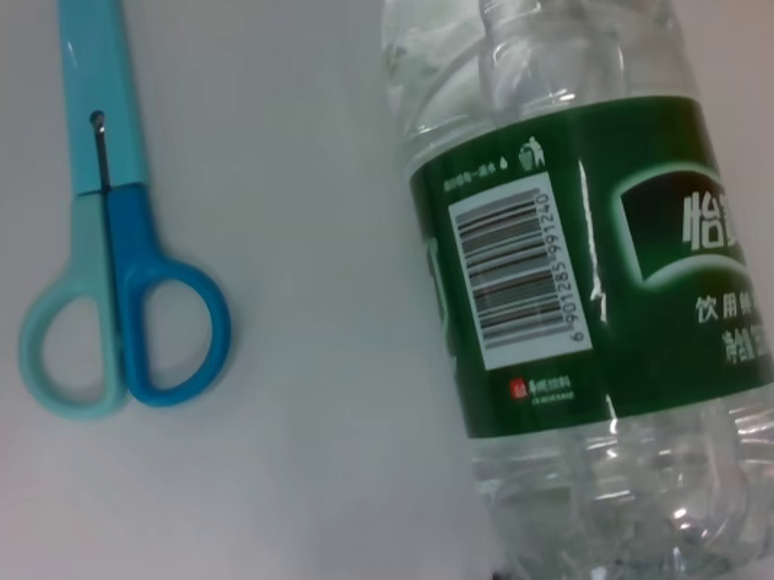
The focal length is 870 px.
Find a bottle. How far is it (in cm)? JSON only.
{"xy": [632, 428], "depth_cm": 14.8}
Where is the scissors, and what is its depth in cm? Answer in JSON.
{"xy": [116, 264], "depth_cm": 21.3}
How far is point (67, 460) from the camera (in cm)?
21.2
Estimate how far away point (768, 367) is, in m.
0.156
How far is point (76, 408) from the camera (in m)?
0.212
